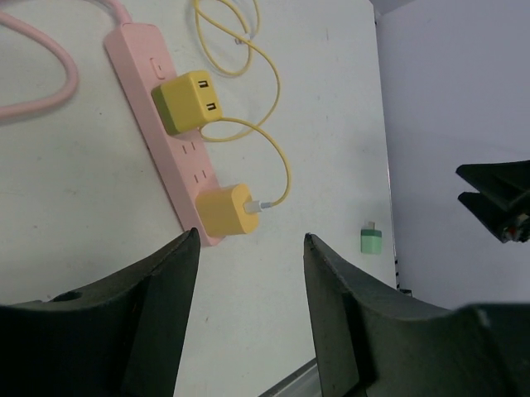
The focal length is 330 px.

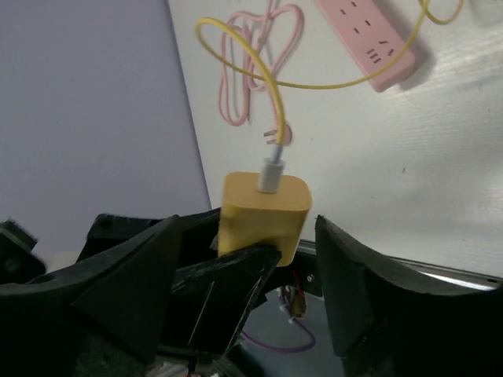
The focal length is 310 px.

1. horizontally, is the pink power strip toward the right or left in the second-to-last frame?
left
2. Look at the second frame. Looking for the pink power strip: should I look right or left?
right
